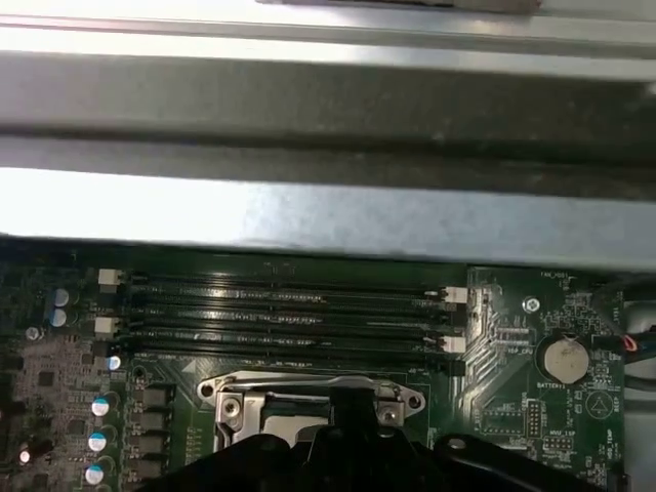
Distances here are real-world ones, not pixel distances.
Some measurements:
the point at 328,365–the point at 436,476 distance - 9.4 centimetres
the point at 615,325 observed depth - 18.2 centimetres
the point at 486,425 depth value - 18.2 centimetres
the point at 52,290 / the point at 615,325 distance - 25.9 centimetres
the point at 328,365 range from camera - 18.3 centimetres
greater camera distance (the point at 436,476, the point at 52,290) - the point at 52,290
